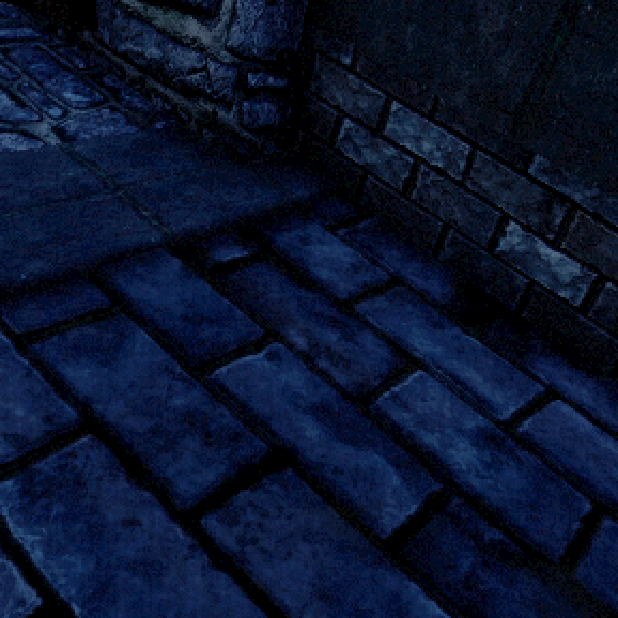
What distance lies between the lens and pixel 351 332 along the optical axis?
207cm

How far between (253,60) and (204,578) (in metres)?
1.82

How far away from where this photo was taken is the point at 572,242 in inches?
82.4

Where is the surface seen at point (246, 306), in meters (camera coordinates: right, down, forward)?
(-0.17, 0.00, 2.06)

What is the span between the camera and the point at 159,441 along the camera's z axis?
1.57 metres

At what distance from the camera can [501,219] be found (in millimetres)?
2247

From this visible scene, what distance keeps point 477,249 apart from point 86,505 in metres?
1.52

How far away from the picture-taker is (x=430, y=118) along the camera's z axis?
2.32 m

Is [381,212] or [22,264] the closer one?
[22,264]

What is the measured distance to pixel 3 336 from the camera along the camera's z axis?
1736 millimetres

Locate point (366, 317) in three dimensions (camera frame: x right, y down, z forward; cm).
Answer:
(19, 3, 214)

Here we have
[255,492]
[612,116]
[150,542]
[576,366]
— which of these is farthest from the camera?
[576,366]

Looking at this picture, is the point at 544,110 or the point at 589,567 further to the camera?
the point at 544,110

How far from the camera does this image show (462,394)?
1905 millimetres

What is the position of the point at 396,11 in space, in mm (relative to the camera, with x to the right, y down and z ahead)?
(302, -973, 2278)

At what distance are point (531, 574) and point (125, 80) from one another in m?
2.44

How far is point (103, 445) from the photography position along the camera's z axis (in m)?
1.55

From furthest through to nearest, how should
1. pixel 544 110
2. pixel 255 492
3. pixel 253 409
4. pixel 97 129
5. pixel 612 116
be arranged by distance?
pixel 97 129 → pixel 544 110 → pixel 612 116 → pixel 253 409 → pixel 255 492

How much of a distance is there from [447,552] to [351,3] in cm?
183

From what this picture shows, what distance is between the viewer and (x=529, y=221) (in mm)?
2178

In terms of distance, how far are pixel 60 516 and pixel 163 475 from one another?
216mm

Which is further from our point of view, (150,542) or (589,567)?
(589,567)

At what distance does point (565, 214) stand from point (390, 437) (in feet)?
3.05
